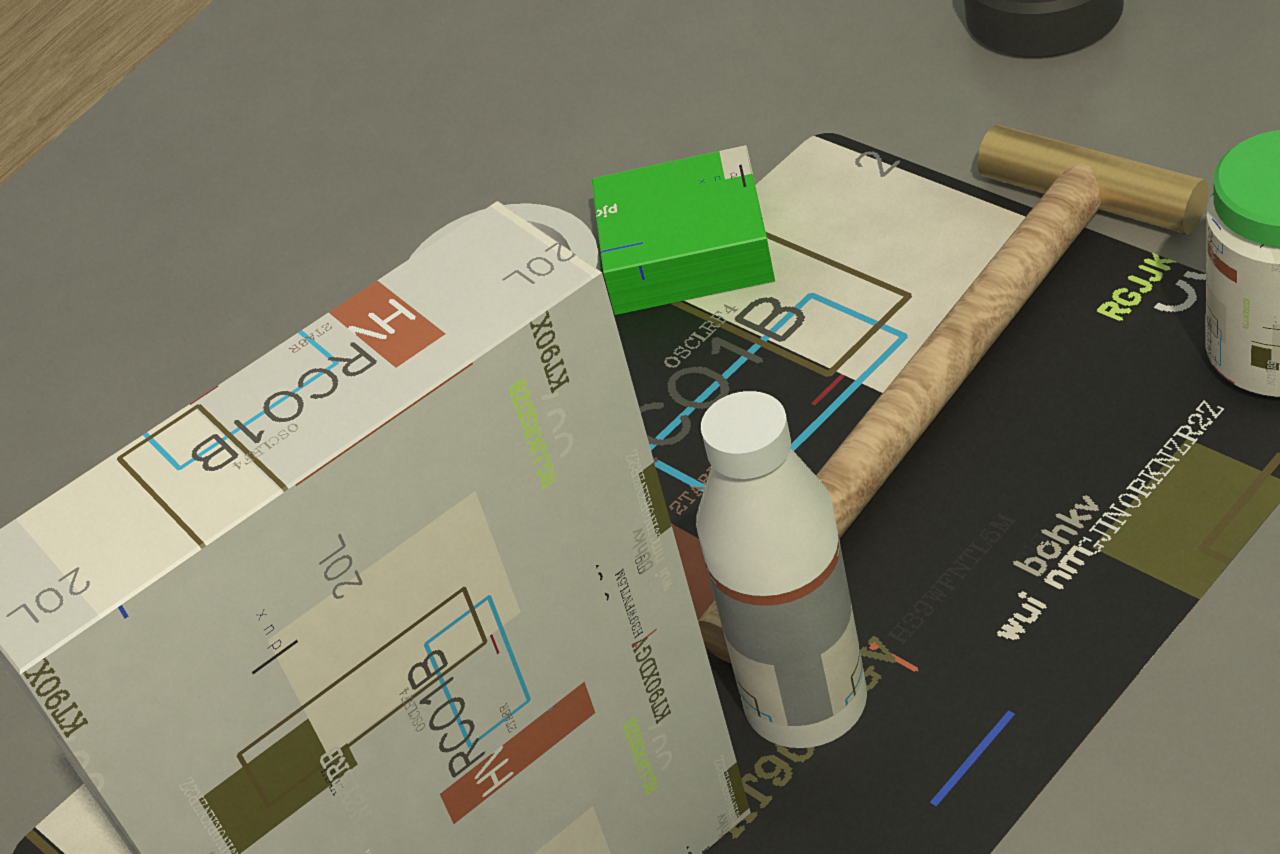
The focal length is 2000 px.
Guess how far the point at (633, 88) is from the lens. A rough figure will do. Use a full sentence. The scene depth at the point at (633, 88) is 112 centimeters.
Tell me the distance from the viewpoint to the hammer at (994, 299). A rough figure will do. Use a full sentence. Seen from the camera, the hammer at (994, 299) lies at a depth of 91 centimeters.
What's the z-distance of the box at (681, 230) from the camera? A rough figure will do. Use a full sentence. From where the picture was taken, the box at (681, 230) is about 98 centimeters away.
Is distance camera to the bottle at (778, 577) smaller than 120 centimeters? Yes
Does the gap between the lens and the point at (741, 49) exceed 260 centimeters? No
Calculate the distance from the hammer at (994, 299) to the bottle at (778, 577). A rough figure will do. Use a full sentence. From the hammer at (994, 299) to the bottle at (778, 577) it is 25 centimeters.
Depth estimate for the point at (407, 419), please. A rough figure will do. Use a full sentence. The point at (407, 419) has a depth from the camera of 56 centimeters.
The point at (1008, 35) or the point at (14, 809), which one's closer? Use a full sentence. Weighing the point at (14, 809) against the point at (1008, 35) for camera distance, the nearer is the point at (14, 809).
